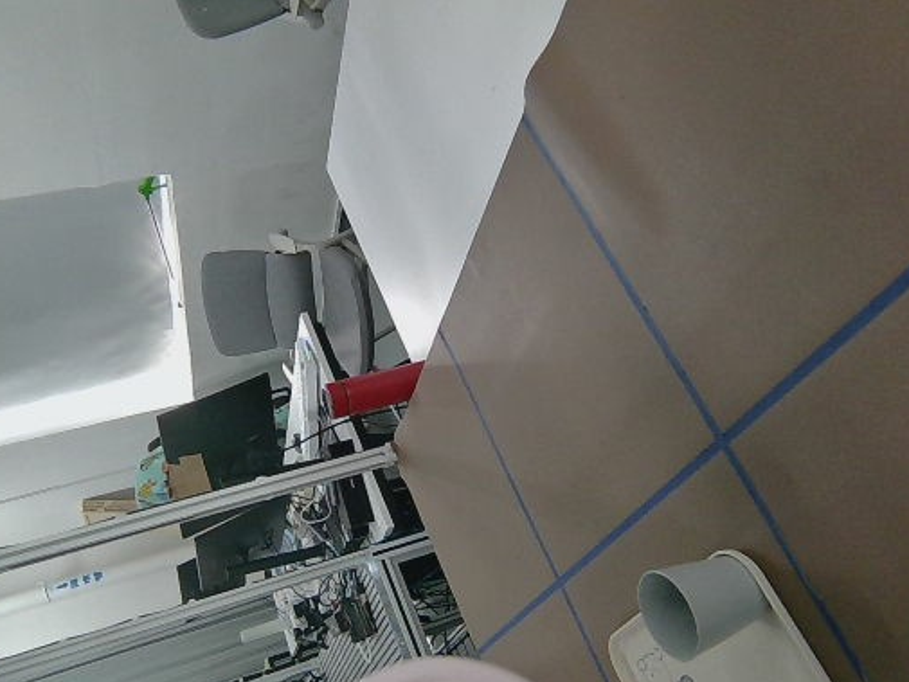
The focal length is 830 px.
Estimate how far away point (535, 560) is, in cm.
110.0
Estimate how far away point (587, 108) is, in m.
0.767
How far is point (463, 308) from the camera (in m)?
1.123
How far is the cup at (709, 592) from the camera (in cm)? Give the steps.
Physical span ≈ 9.6 cm
Endpoints: (649, 626), (748, 571)
Span in pixels = √((748 − 649)² + (626 − 571)²) = 113 px
Depth = focal length × physical span ÷ span in pixels = 830 × 9.6 ÷ 113 = 70.5 cm
